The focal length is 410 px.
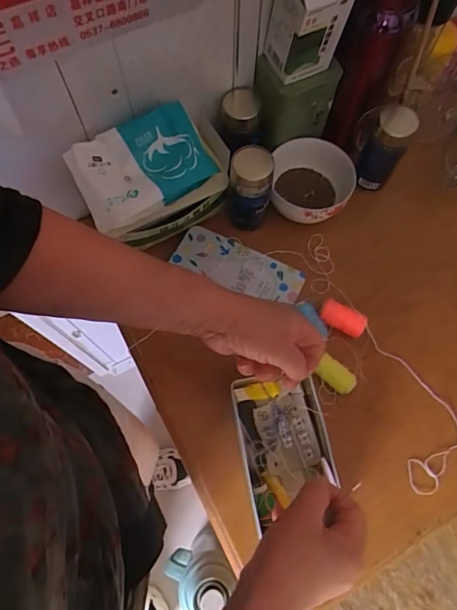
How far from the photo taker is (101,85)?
0.40 m

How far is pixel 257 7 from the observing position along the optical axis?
0.42m

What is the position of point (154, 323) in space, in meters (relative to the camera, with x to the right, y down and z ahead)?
(-0.060, 0.015, 0.336)

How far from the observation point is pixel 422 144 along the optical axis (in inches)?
23.64

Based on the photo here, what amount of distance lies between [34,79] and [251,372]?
32.5cm

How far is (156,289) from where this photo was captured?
310mm

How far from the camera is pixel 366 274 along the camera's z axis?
0.53 m

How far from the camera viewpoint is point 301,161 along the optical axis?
0.56 m

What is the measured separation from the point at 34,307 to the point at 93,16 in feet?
0.80

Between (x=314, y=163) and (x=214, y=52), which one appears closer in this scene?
(x=214, y=52)

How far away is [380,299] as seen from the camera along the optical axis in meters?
0.51

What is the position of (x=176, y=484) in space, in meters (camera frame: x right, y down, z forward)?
(-0.128, 0.443, 1.019)

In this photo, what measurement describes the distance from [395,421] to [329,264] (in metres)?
0.20

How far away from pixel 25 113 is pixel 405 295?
46.4 cm

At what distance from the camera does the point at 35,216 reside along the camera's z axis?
0.921 ft

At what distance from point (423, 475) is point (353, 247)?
0.915 feet

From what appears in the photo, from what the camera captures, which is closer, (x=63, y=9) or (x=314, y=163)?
(x=63, y=9)

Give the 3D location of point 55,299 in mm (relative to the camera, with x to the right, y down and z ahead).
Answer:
(-126, -4, 302)

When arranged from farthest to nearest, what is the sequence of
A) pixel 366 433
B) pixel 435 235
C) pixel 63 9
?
1. pixel 435 235
2. pixel 366 433
3. pixel 63 9

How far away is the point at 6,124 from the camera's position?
1.265ft

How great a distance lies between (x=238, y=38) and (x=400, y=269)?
0.33m

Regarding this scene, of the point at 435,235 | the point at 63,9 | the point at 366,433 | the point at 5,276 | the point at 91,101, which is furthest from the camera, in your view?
the point at 435,235

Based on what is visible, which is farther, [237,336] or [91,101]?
[91,101]
